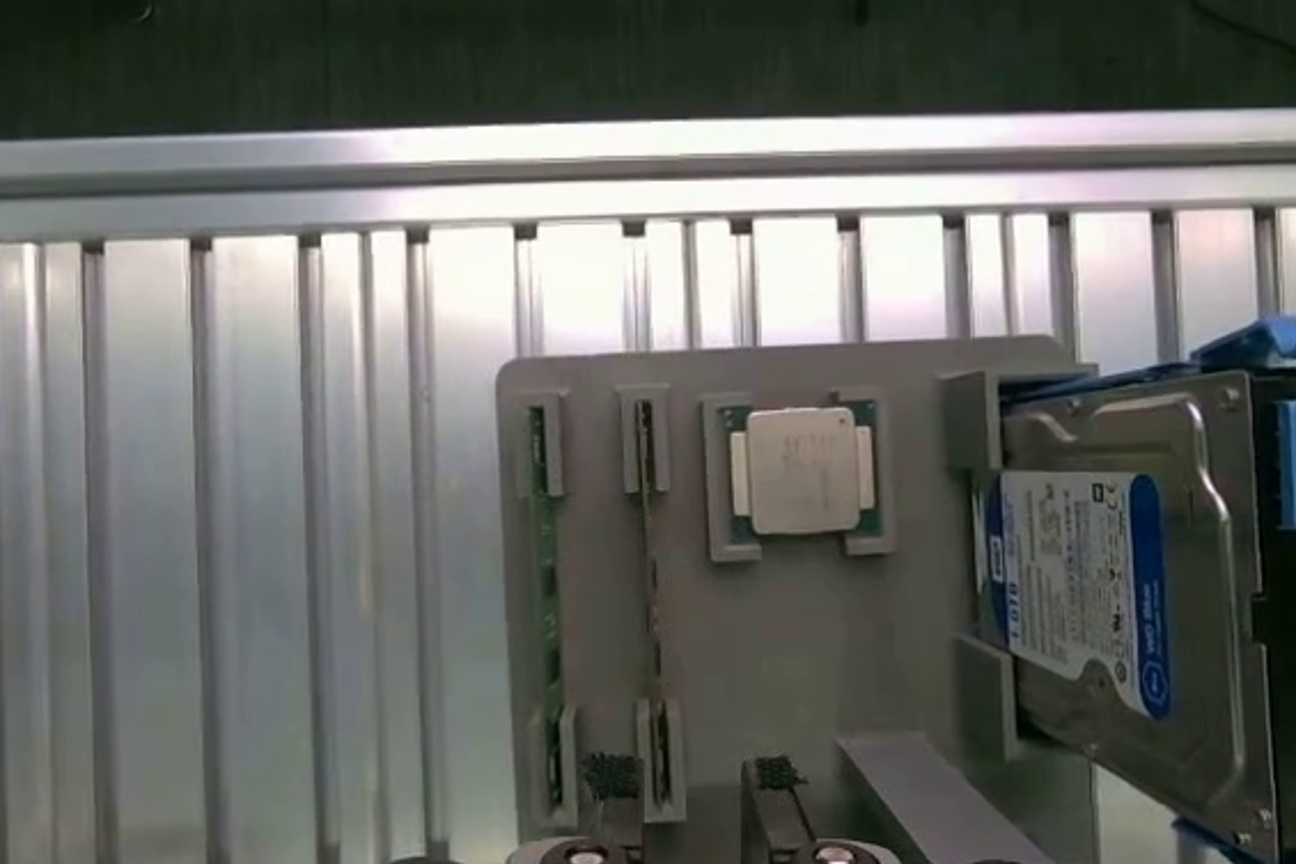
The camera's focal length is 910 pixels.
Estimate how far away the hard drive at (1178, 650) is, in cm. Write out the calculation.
Physical size: about 10.1 cm
Endpoints: (1162, 379), (1188, 818)
Size in the image = sqrt((1188 - 1162)^2 + (818 - 379)^2) = 440 px
Distance = focal length * physical size / size in the image = 910 * 10.1 / 440 = 20.9 cm
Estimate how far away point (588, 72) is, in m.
1.19
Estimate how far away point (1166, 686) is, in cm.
20.9
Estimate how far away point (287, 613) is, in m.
0.33
